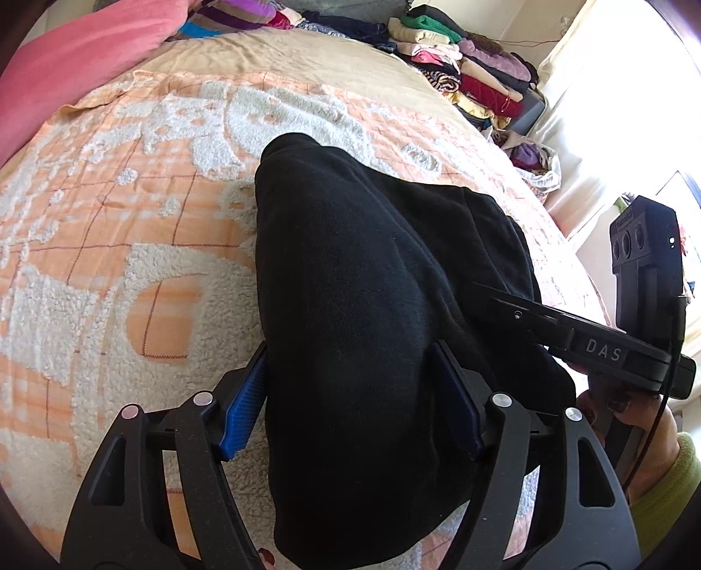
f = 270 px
Need depth of the spot at [464, 158] from the camera.
Answer:
41.8 cm.
Report the depth value at the spot at [403, 432].
Answer:
7.9 cm.
Would you say the spot at [212, 114] lies more than 40 cm from where the camera is?
Answer:
No.
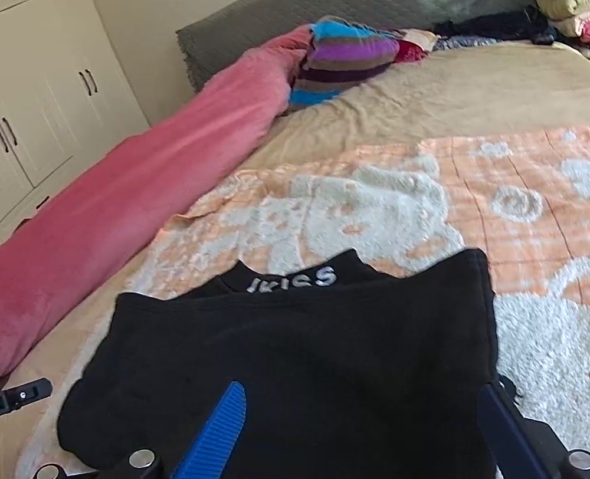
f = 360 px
Need depth of the spot at [346, 259] from the camera.
Answer:
33.5 cm.
Report the depth value at the spot at [440, 20].
Answer:
143.8 cm.
Would you say the spot at [400, 62] lies more than 80 cm from where the camera is?
Answer:
Yes.
